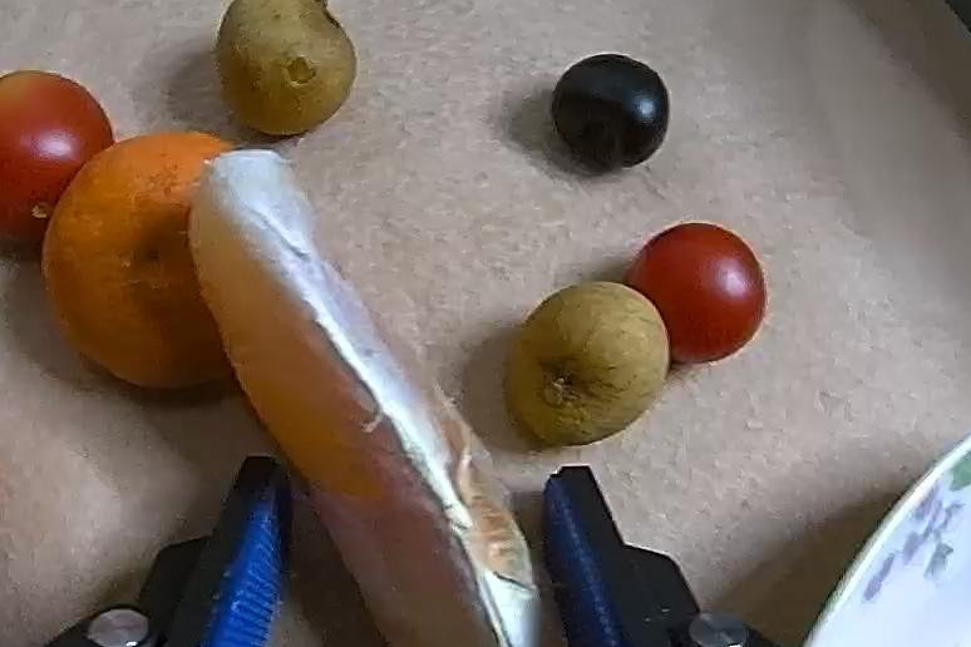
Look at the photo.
### depth from camera for the dark fruit at [606, 105]
Use m. Roughly is fine. Format: JSON
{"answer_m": 0.14}

### Grasp planning: width of the dark fruit at [606, 105], in m? Roughly is fine. Format: JSON
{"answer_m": 0.02}

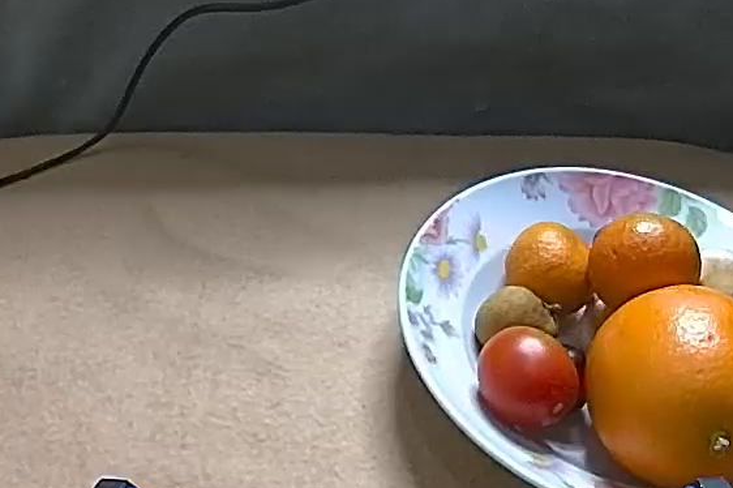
### depth from camera for the flowered plate
Use m. Roughly is fine. Format: JSON
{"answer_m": 0.30}

### Grasp planning: width of the red tomato, in m? Roughly is fine. Format: JSON
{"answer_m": 0.03}

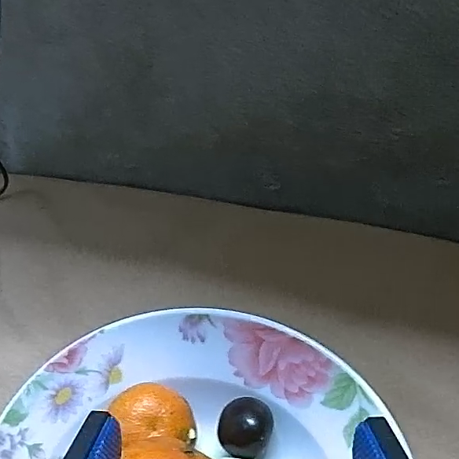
### depth from camera for the dark fruit at [244, 427]
Use m. Roughly is fine. Format: JSON
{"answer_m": 0.17}

